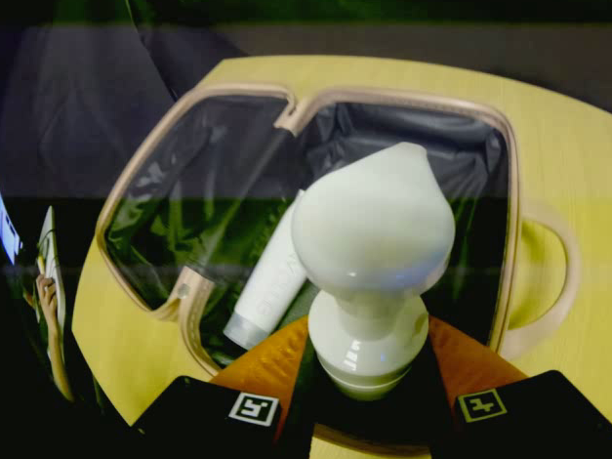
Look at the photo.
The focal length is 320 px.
> Now determine: point [514, 396] or point [137, 403], which is farther from the camera?
It would be point [137, 403].
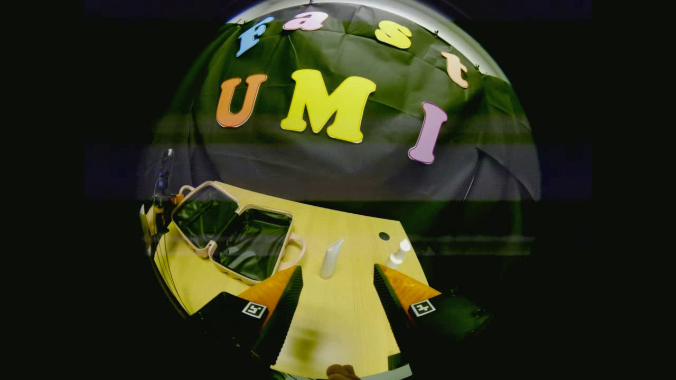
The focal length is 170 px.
> Now determine: point [321, 195] or point [343, 263], which is farther from the camera?
It would be point [321, 195].
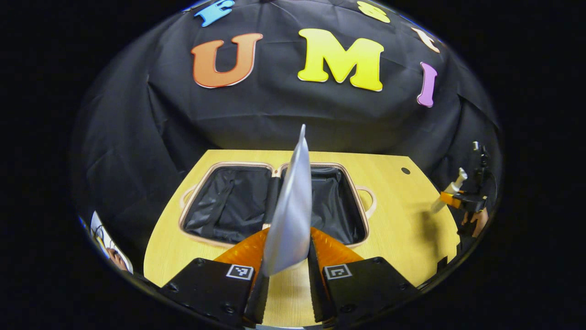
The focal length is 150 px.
> Now determine: point [266, 200] or point [347, 140], which is farther from the camera?
It would be point [347, 140].
